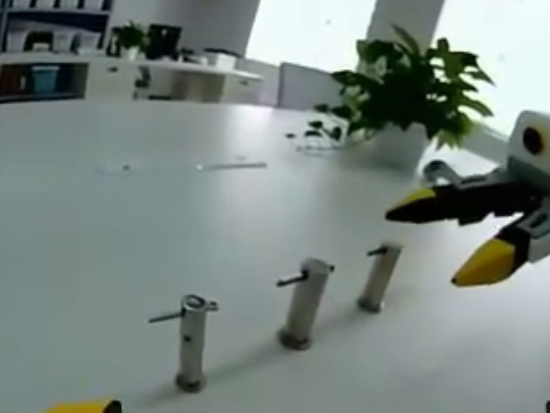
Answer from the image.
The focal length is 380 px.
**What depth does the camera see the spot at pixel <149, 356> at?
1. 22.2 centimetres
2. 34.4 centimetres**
1

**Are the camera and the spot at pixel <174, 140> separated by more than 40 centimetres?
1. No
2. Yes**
2

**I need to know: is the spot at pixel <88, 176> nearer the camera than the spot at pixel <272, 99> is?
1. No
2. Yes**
2

